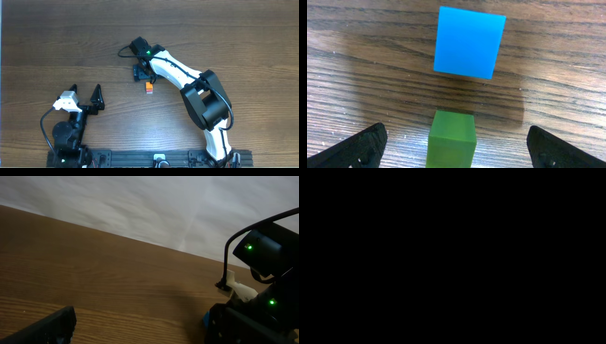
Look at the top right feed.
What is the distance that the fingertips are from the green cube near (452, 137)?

Approximately 2.0 centimeters.

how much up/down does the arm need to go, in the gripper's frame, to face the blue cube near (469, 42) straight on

I'd say 6.0 centimeters up.

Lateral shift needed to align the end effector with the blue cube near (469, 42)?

0.6 centimeters to the right.

